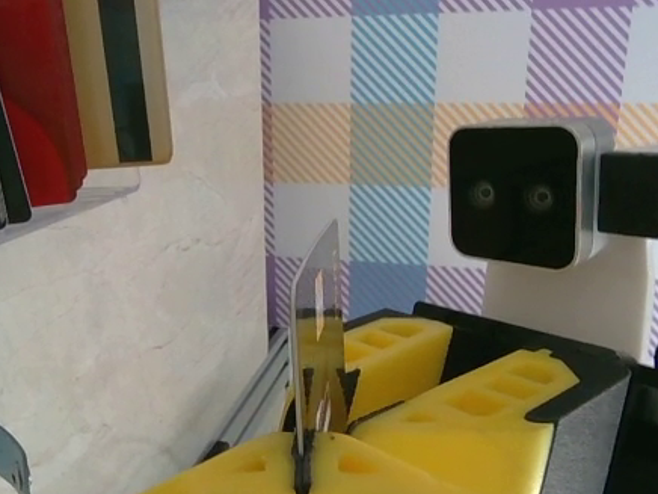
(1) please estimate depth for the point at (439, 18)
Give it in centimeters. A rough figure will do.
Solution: 59
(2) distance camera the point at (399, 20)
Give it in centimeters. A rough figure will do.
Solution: 60
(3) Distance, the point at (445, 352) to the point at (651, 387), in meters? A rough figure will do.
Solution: 0.05
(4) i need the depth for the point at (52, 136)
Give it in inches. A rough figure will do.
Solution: 7
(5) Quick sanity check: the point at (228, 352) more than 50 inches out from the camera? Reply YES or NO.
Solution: NO
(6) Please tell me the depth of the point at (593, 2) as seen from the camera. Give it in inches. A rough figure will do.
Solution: 22
